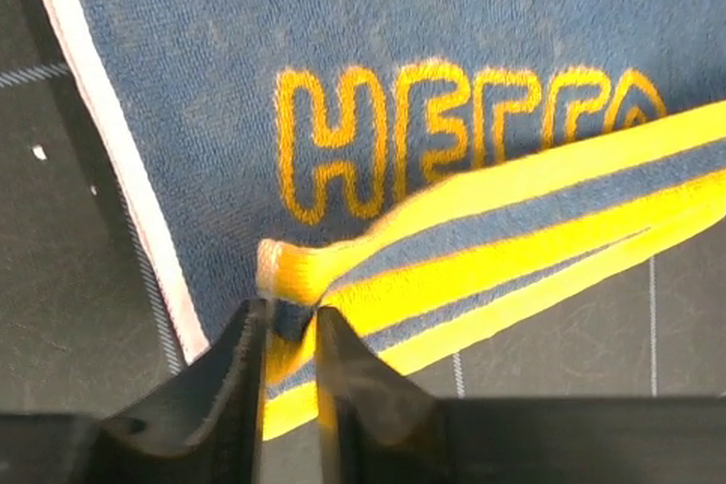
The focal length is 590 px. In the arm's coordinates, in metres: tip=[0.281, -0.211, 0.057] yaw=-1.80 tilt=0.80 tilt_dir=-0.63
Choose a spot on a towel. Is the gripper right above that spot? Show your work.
Towel: pixel (299, 56)
Spot straight below the gripper: (276, 310)
Gap right in the picture ≈ 0.015 m
Gap up in the picture ≈ 0.070 m
Picture right, in the arm's axes = (cos(yaw), sin(yaw)) = (cos(-1.80), sin(-1.80)) = (-0.227, -0.974)
Picture up, in the arm's axes = (-sin(yaw), cos(yaw)) = (0.974, -0.227)
Move = gap right * picture right + gap up * picture up = 0.015 * (-0.227, -0.974) + 0.070 * (0.974, -0.227) = (0.065, -0.030) m
Goal = tip + move = (0.281, -0.211) + (0.065, -0.030) = (0.346, -0.241) m
Length of the move = sqrt(0.065^2 + (-0.030)^2) = 0.072 m
Lined up (within 0.02 m)? 0.072 >= 0.02, so no
